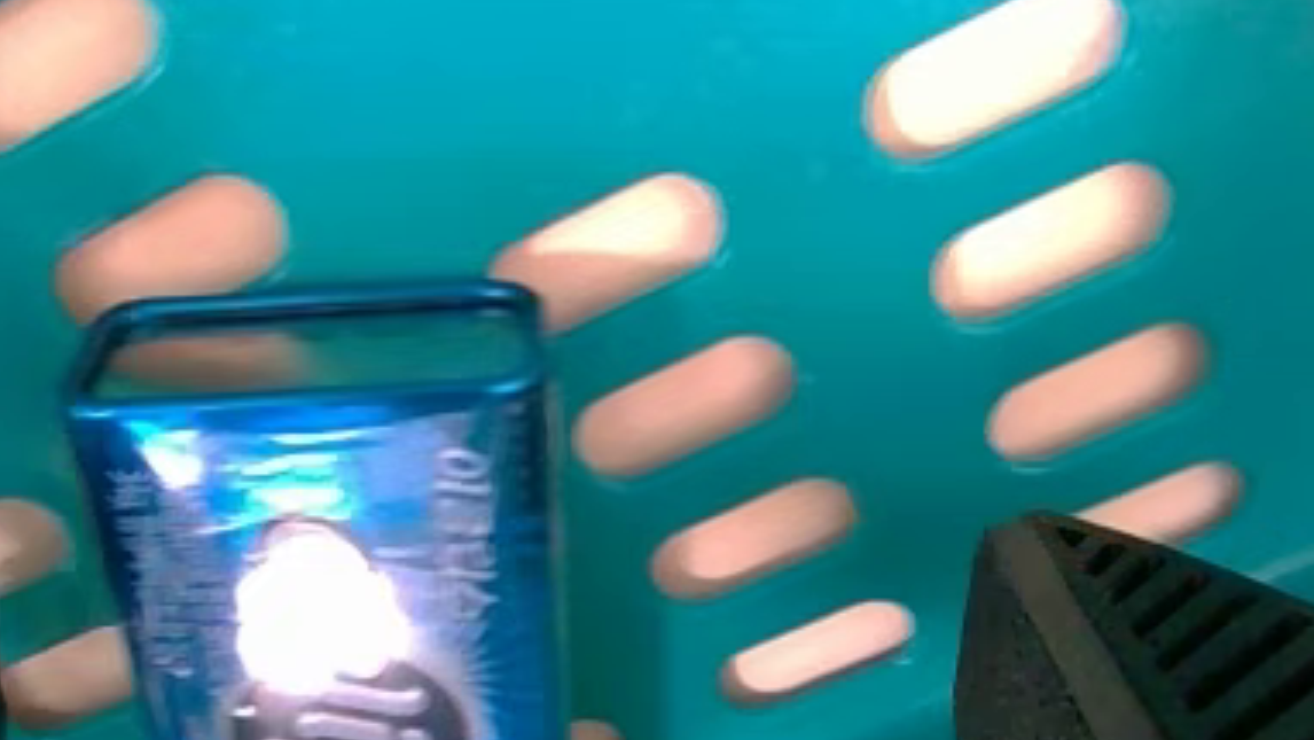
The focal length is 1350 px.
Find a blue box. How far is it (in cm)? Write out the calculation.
Location: (314, 469)
Edge pixels: (139, 675), (554, 649)
Size in pixels = √((554 − 139)² + (675 − 649)²) = 416 px
Actual size ≈ 3.7 cm
Distance from the camera = focal length × actual size / size in pixels = 1350 × 3.7 / 416 = 12.0 cm
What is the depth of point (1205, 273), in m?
0.128
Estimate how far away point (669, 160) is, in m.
0.120
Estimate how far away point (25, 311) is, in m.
0.124
